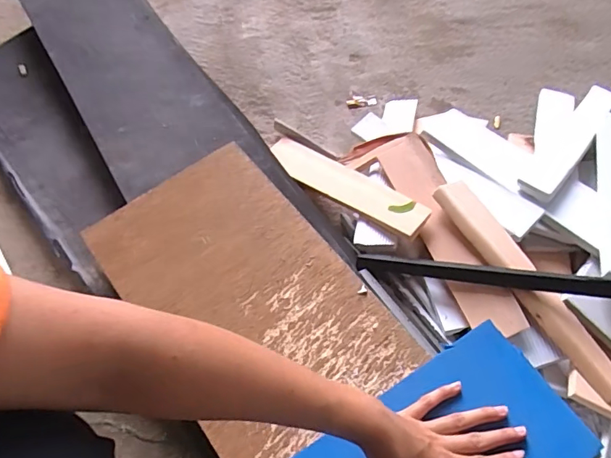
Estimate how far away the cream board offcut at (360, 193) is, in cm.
65.8
